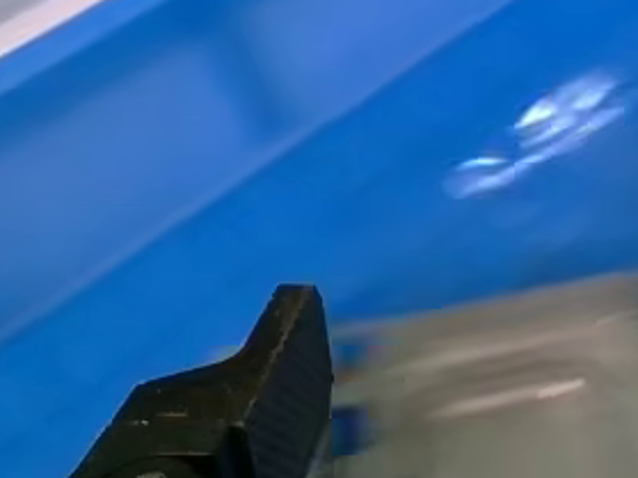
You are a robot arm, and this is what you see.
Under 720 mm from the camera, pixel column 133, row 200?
yep
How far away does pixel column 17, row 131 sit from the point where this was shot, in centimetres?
28.7 cm
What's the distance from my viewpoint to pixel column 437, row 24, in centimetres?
34.0 cm
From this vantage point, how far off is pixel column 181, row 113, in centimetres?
30.9 cm
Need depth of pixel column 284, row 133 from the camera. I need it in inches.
13.1 in
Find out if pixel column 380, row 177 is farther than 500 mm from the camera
nope
